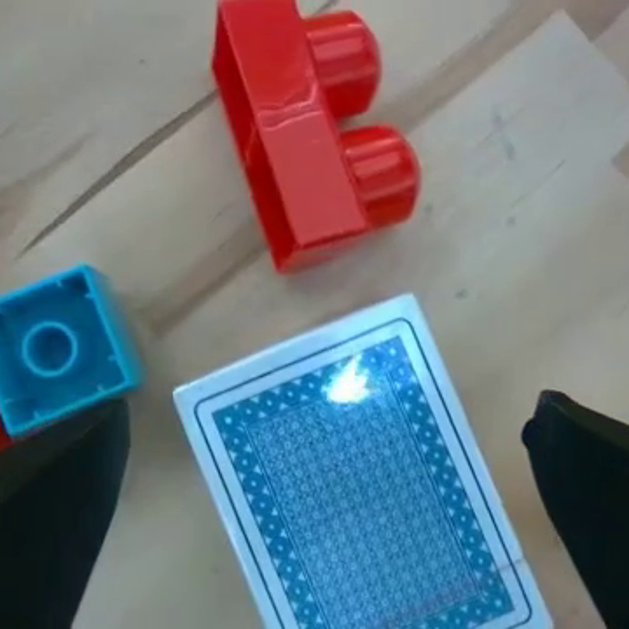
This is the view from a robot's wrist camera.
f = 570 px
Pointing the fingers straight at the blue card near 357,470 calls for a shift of 0.4 inches right and 1.1 inches down.
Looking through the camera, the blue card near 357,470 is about 5.5 inches away.
